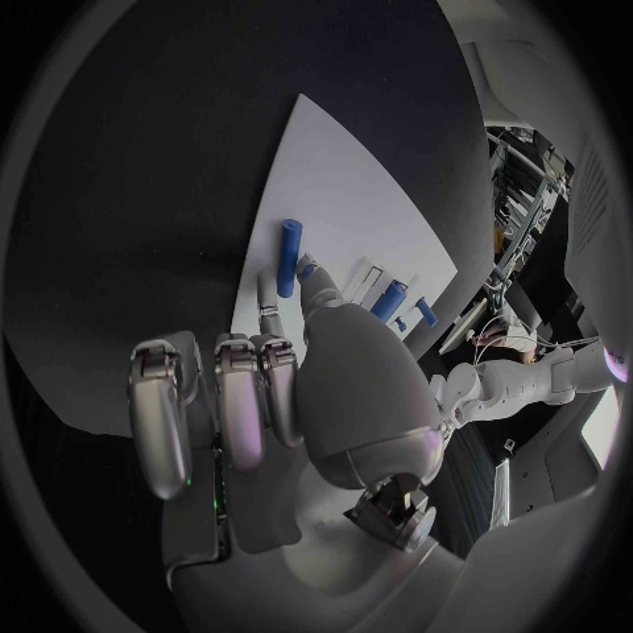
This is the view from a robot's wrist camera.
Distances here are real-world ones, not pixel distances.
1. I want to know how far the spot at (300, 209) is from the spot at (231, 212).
approx 49 mm
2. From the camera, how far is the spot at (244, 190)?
Close to 100 mm.
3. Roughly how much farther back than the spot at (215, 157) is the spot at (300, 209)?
41 mm, approximately.
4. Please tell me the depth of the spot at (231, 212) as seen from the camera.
I'd say 106 mm.
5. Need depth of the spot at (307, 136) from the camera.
It's roughly 91 mm from the lens.
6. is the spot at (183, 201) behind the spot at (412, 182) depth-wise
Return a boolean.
False
